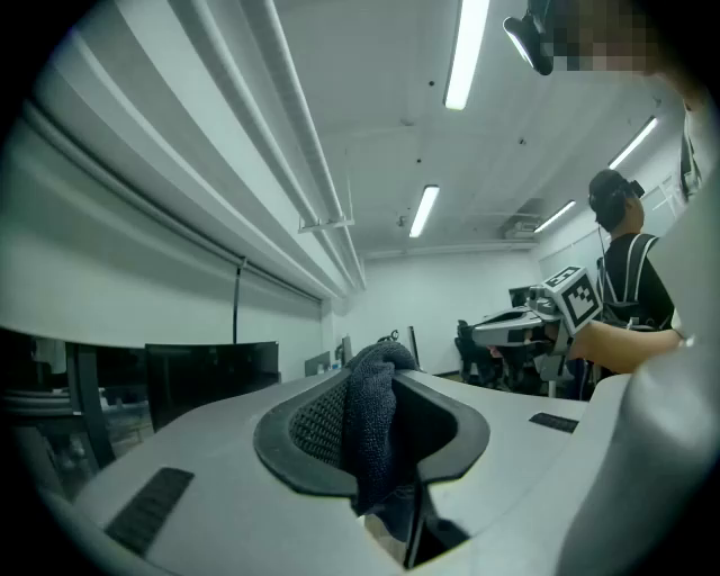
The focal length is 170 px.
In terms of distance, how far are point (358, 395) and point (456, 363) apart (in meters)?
4.046

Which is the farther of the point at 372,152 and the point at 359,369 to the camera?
the point at 372,152

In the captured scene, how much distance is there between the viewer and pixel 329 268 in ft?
8.103

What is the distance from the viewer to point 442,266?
3.797m

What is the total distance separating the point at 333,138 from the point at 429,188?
132.1 cm

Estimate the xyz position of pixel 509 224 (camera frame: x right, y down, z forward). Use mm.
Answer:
(3728, -1641, 3486)

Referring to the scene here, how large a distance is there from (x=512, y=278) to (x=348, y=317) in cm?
428.7

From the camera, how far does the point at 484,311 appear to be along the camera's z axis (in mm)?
3478

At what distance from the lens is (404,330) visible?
3.522 meters

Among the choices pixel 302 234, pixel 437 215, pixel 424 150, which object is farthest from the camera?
pixel 437 215

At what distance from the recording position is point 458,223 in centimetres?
352.2

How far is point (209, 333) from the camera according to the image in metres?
0.764

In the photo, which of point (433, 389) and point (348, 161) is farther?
point (348, 161)

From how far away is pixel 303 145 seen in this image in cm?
61.1

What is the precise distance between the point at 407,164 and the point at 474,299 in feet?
10.370

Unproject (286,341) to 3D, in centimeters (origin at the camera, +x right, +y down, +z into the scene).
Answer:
(-81.0, 55.7, 163.0)

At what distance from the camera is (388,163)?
2067 millimetres
